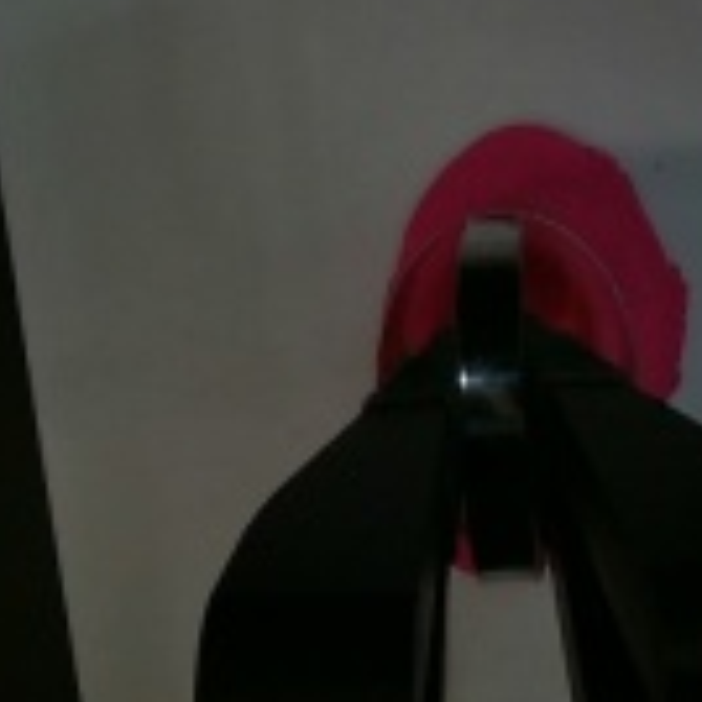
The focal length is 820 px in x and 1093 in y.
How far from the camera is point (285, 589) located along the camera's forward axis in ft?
0.254

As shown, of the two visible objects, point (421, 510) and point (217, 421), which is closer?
point (421, 510)

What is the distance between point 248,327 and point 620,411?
151mm

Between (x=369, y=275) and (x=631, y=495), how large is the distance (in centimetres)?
15.1

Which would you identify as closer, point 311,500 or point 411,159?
point 311,500

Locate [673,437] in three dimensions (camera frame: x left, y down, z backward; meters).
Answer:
(-0.038, 0.008, -0.095)

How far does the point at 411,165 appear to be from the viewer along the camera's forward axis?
22.6 cm

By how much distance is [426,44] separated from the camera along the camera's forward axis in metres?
0.223

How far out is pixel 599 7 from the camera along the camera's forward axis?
215 millimetres

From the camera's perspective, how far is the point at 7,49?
24.3 cm

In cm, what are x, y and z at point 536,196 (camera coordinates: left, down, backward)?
(-5.0, -3.1, -21.7)

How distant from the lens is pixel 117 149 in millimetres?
241

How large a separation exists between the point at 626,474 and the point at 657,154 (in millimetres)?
147

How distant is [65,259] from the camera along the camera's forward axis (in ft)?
0.810

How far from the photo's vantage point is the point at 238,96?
0.233 meters

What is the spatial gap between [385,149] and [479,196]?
28 mm

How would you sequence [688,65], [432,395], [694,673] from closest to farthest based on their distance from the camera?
[694,673] → [432,395] → [688,65]

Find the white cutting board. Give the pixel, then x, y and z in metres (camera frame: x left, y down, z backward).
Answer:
[144,128], at (0.059, -0.048, -0.239)
